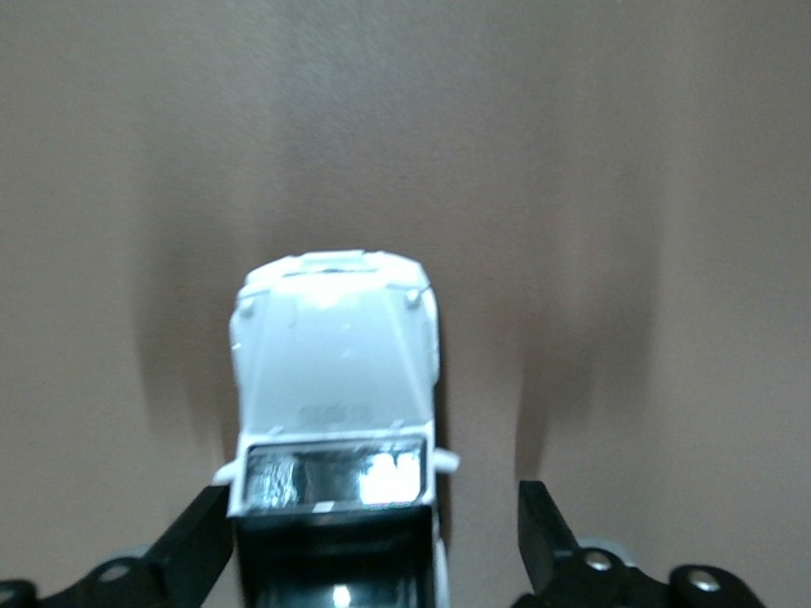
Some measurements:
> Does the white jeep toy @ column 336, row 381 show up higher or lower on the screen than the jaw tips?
higher
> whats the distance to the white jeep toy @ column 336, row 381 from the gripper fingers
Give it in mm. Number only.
58
